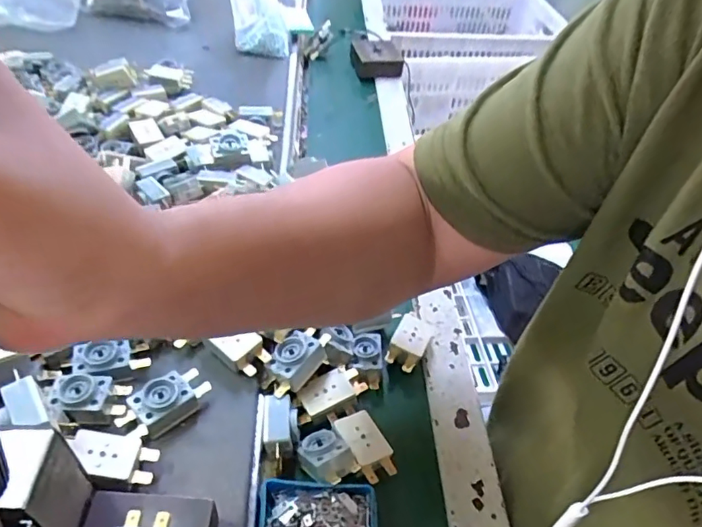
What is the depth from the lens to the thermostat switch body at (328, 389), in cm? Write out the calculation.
Opposite edges: (308, 414), (367, 384)
Actual size parallel to the image plane ≈ 4.8 cm
Apparent size = sqrt((367 - 308)^2 + (414 - 384)^2) = 66 px
Focal length ≈ 520 px
Distance = focal length * actual size / apparent size = 520 * 4.8 / 66 = 37.8 cm
